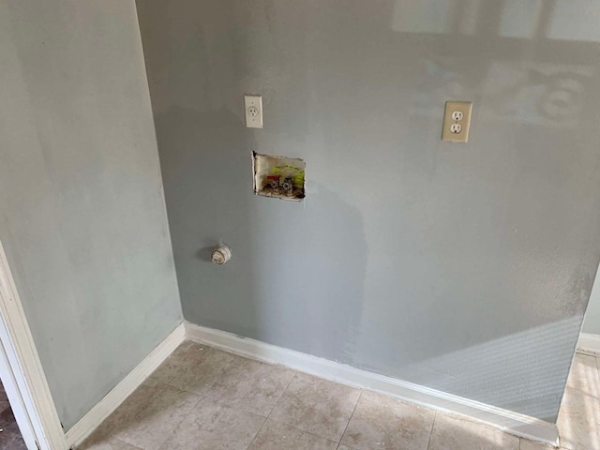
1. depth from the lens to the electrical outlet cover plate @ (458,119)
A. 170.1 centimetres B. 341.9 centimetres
A
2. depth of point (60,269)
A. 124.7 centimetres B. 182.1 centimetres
B
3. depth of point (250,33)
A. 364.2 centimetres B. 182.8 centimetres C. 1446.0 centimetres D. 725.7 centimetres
B
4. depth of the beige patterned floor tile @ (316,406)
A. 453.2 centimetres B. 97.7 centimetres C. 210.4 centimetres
C
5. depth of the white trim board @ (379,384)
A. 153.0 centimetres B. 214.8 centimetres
B
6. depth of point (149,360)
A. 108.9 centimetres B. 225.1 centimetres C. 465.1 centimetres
B
